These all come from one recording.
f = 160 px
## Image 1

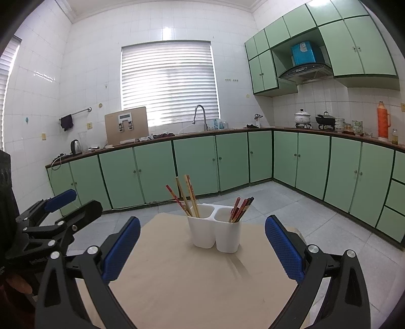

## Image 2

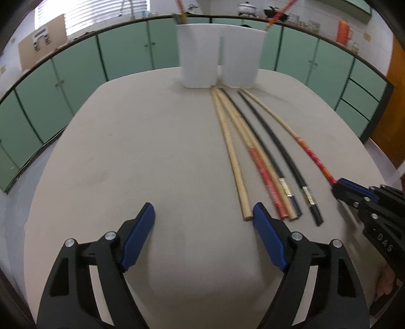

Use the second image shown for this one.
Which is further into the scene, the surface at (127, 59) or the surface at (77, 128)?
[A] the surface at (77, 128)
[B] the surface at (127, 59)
B
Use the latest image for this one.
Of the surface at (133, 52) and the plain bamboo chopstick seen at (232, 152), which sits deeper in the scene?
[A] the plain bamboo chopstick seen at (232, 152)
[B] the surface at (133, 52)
B
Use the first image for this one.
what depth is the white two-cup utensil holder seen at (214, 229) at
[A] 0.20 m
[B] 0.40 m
B
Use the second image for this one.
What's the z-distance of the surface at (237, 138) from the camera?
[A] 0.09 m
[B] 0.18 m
B
